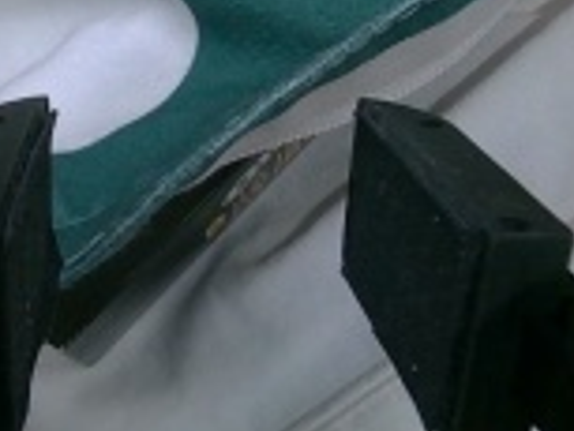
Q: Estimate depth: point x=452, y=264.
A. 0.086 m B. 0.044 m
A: A
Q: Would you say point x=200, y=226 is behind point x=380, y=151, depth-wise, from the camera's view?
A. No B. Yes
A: B
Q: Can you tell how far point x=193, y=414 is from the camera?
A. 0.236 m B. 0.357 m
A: A
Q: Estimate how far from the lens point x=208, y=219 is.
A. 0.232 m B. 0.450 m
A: A
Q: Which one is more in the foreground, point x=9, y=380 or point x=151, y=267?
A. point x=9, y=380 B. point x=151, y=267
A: A
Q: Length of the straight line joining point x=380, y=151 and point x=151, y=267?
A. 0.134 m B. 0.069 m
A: A
